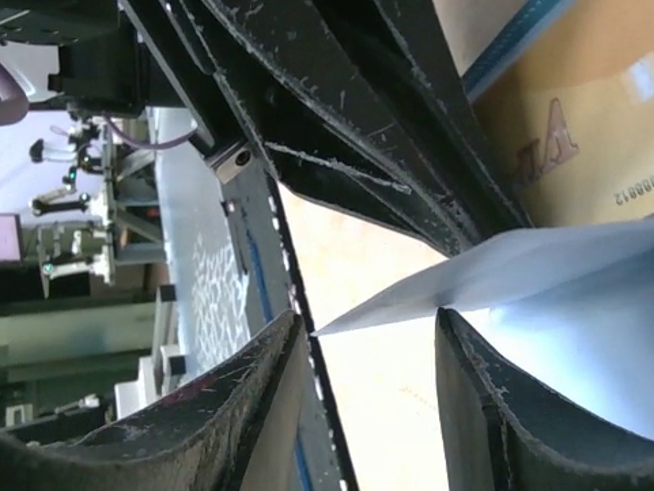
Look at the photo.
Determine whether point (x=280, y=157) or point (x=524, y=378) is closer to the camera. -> point (x=524, y=378)
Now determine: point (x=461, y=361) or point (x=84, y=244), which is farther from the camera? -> point (x=84, y=244)
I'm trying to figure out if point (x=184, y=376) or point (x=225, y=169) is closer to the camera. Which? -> point (x=225, y=169)
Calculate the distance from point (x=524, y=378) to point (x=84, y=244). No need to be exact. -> about 154 inches
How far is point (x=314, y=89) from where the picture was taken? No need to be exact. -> about 5 inches
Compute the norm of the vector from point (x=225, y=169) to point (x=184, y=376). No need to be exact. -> about 29 inches
